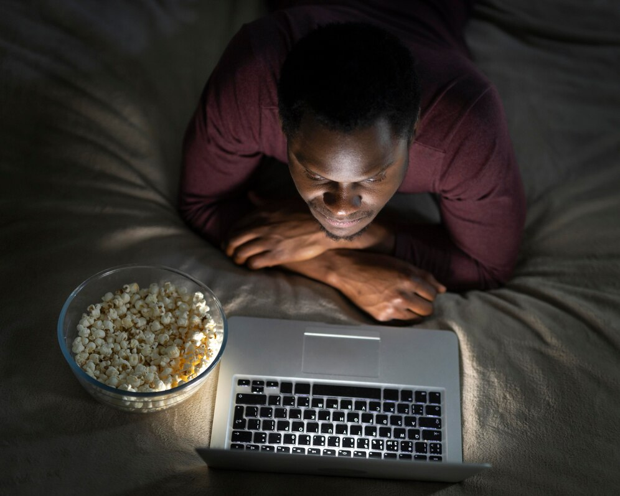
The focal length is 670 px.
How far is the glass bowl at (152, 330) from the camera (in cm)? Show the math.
Edges: (57, 336), (227, 336)
Actual size ≈ 27.7 cm
Apparent size = 227 - 57 = 170 px
Distance from the camera = focal length · actual size / apparent size = 670 · 27.7 / 170 = 109.2 cm
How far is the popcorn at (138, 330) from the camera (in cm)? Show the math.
Edges: (73, 338), (222, 338)
Actual size ≈ 24.1 cm
Apparent size = 222 - 73 = 149 px
Distance from the camera = focal length · actual size / apparent size = 670 · 24.1 / 149 = 108.4 cm
